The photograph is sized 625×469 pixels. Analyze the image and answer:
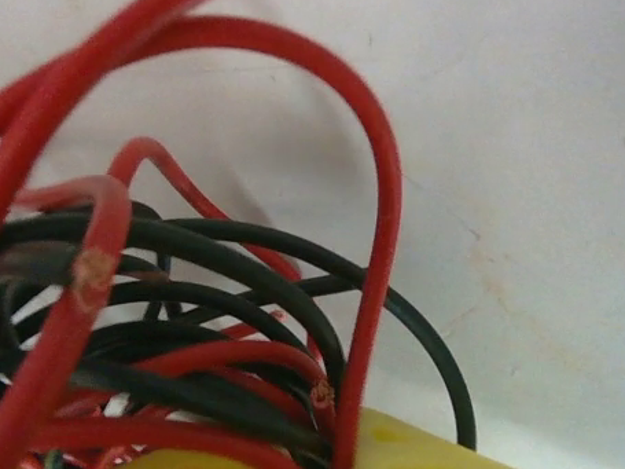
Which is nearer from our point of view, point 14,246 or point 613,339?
point 14,246

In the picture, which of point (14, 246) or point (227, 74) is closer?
point (14, 246)

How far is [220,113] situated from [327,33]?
2.9 cm

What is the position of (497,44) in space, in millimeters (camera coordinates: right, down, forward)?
(28, -29, 81)

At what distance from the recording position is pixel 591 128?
0.079 metres

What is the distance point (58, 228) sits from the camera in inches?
2.48

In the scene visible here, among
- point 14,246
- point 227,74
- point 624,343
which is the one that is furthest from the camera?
point 227,74

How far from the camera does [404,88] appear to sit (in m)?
0.090

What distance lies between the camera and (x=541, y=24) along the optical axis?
0.078 metres

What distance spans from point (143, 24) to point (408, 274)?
61 millimetres

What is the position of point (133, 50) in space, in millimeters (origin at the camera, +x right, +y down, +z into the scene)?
(-22, -22, 65)

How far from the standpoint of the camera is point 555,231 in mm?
85

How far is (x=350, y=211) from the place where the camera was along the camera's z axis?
10.2 centimetres

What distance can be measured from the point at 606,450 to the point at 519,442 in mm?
14

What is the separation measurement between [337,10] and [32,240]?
61 mm

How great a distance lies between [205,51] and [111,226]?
6.0 centimetres

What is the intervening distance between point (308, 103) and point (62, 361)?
6.4 centimetres

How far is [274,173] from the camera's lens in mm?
108

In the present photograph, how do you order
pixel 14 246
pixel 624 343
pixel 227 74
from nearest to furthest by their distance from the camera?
pixel 14 246
pixel 624 343
pixel 227 74

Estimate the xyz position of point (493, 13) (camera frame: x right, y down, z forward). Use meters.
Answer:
(0.027, -0.033, 0.081)

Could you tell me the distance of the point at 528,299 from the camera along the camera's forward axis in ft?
0.295

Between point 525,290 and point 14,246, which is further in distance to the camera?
point 525,290

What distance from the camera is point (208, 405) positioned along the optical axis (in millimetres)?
70
